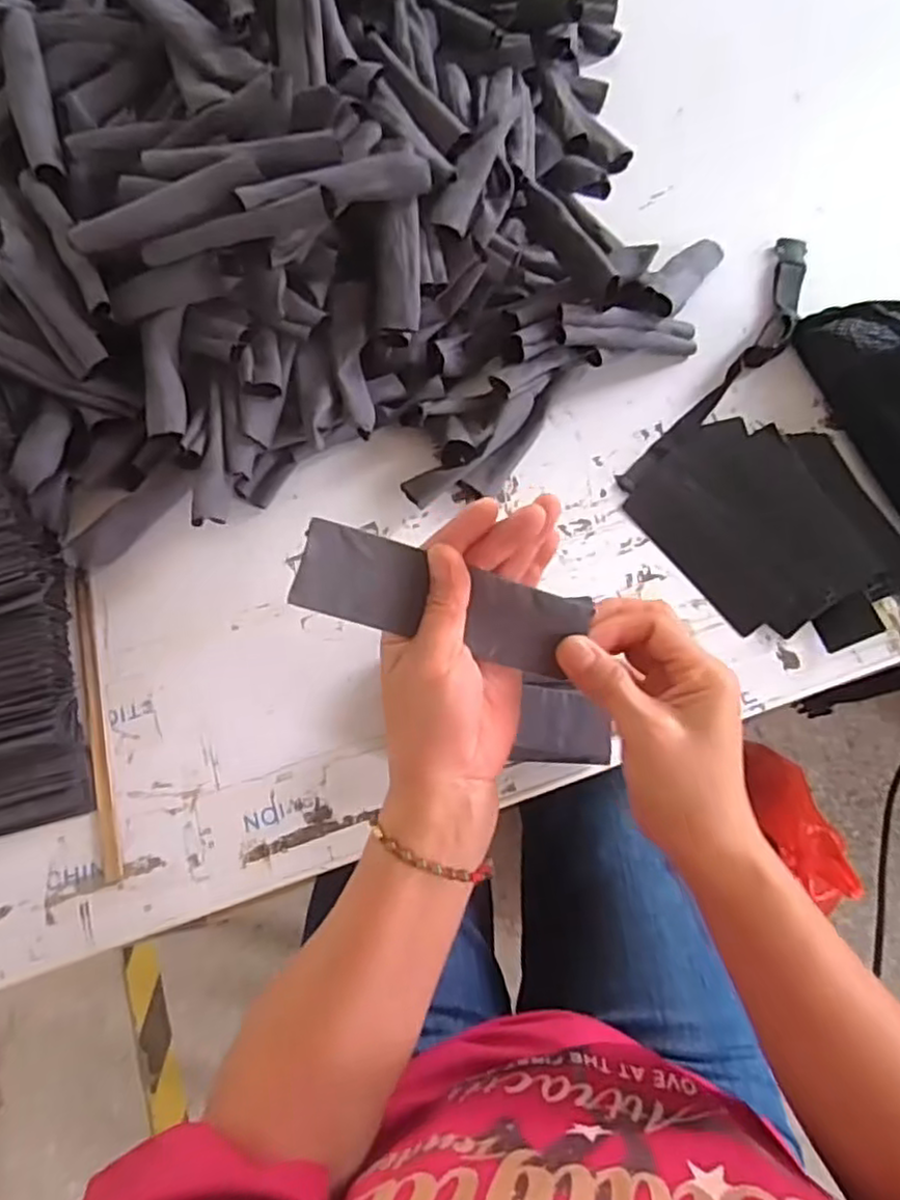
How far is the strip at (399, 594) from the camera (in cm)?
35.3
